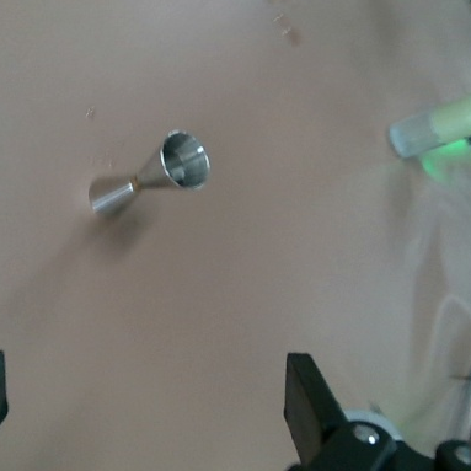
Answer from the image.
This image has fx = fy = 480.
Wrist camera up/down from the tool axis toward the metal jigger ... Up.
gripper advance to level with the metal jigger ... 23.1 centimeters.
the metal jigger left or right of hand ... Right.
